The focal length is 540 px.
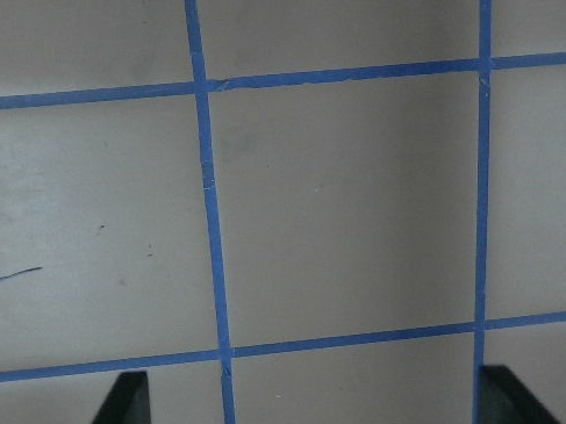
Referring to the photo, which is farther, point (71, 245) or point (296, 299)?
point (296, 299)

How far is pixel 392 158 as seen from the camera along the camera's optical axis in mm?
466

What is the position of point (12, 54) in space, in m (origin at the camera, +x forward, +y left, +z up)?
(0.412, 0.212, 0.124)

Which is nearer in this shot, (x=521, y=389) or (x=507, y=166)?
(x=521, y=389)

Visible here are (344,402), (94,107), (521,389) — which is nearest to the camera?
(521,389)

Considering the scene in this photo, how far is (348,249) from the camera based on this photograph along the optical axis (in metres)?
0.48

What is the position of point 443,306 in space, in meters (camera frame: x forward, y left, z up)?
(0.508, -0.148, -0.087)

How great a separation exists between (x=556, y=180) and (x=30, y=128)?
1.483ft

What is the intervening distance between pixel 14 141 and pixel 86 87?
0.241ft

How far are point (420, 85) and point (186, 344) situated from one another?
30.6 cm

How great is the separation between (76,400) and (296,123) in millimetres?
320

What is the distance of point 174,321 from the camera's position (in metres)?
0.48

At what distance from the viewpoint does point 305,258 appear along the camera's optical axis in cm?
48.2

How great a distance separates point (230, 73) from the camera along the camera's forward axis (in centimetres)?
43.4

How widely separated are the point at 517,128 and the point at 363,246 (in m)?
0.17

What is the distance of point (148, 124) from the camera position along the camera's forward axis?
438 millimetres

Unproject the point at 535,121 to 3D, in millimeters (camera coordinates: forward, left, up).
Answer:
(470, -218, 79)

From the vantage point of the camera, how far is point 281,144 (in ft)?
1.49

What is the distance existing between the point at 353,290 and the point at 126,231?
208mm

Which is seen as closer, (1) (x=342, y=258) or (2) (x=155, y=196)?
(2) (x=155, y=196)

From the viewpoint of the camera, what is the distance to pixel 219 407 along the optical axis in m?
0.51

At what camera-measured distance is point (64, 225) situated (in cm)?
45.2

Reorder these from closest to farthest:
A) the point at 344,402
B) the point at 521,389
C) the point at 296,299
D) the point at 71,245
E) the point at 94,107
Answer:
the point at 521,389 < the point at 94,107 < the point at 71,245 < the point at 296,299 < the point at 344,402
